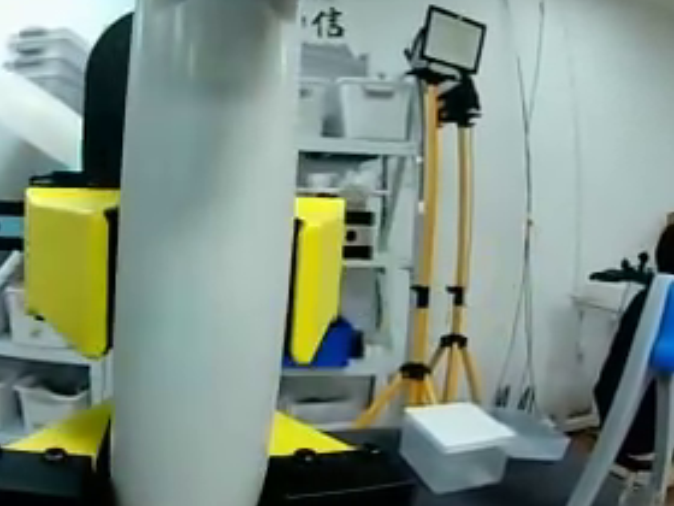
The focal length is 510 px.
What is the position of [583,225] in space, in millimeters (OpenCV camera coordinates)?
(1490, -133, 2767)

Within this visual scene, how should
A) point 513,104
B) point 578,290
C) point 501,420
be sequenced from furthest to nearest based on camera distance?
point 513,104 → point 578,290 → point 501,420

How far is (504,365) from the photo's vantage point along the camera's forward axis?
2.662 metres

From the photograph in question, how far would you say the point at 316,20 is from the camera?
7.724 ft

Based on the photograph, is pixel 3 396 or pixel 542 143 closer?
pixel 3 396

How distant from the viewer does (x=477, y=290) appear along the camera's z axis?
259.9cm

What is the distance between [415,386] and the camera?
1.852 meters

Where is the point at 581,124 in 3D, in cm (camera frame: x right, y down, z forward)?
(151.8, -70.9, 274.3)

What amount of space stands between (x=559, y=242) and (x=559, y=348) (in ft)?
1.951

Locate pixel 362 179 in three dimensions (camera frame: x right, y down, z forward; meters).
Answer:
(0.091, -0.250, 1.750)

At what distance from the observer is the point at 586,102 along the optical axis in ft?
9.023

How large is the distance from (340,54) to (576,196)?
1579 millimetres

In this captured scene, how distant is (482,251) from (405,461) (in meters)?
2.083

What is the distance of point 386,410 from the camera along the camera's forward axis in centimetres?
219.2

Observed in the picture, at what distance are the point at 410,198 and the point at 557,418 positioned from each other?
1.627 metres

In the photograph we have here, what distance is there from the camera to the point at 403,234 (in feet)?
7.784

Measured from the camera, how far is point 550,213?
2.704 m

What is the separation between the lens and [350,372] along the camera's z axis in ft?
6.197

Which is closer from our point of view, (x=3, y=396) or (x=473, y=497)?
(x=473, y=497)

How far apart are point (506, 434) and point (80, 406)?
166.5 cm

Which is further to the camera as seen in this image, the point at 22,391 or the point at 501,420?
the point at 22,391

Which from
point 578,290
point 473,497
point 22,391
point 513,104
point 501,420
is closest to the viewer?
point 473,497

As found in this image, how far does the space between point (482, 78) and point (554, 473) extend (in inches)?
93.16
